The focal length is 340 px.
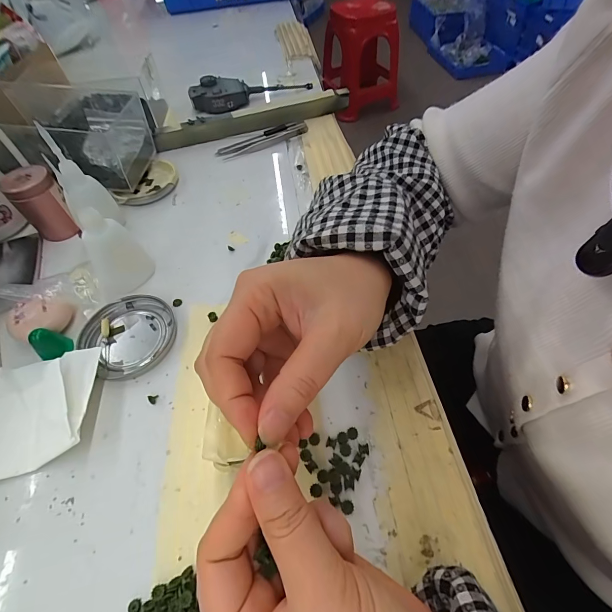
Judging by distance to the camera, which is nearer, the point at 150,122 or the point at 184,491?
the point at 184,491

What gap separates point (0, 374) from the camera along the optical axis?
0.27 meters

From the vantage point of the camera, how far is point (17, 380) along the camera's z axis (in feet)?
0.87

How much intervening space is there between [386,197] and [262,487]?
174 millimetres

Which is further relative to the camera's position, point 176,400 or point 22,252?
point 22,252

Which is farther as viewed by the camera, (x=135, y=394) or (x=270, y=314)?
(x=135, y=394)

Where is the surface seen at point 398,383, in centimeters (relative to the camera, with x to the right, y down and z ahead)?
(7.0, 5.8, 25.6)

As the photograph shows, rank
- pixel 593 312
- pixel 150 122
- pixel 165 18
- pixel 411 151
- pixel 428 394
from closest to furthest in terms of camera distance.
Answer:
pixel 593 312 → pixel 428 394 → pixel 411 151 → pixel 150 122 → pixel 165 18

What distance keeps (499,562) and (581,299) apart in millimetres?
159

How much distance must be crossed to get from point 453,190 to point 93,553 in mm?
381

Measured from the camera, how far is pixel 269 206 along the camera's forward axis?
388 mm

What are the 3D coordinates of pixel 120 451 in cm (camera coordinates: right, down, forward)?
(-13.2, 10.3, 24.0)

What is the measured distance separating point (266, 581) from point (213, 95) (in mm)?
571

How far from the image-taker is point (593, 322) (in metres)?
0.19

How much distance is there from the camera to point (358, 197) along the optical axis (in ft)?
0.72

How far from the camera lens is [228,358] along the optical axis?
6.00 inches

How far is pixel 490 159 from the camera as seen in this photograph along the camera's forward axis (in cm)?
26.1

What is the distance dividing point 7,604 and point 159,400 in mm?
132

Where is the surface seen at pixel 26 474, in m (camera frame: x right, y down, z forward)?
(-0.191, 0.115, 0.231)

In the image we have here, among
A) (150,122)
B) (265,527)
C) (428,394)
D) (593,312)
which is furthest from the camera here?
(150,122)

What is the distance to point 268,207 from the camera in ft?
1.27

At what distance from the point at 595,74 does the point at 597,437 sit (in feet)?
0.66

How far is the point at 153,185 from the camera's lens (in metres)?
0.42
